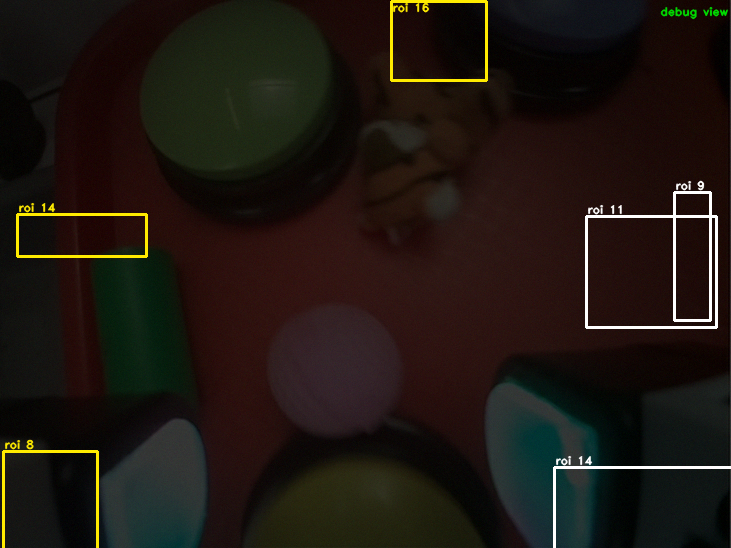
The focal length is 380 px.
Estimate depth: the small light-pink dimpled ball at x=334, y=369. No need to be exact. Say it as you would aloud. Four inches
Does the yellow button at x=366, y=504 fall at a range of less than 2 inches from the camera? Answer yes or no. No
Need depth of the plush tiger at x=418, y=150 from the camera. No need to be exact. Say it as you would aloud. Five inches
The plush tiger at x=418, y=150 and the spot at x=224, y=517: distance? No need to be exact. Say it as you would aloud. Six inches
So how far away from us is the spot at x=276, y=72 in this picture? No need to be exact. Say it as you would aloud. Five inches
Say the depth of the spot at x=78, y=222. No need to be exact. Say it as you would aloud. Six inches
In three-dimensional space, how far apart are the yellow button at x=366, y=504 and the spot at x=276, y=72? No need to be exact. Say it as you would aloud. Five inches
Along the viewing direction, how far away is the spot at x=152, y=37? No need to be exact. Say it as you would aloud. Seven inches
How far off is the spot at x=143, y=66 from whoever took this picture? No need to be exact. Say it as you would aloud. Seven inches
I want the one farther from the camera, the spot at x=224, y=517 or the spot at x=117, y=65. The spot at x=117, y=65
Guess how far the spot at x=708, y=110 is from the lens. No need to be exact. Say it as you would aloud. Six inches
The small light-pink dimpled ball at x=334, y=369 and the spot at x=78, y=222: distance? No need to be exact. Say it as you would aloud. Five inches
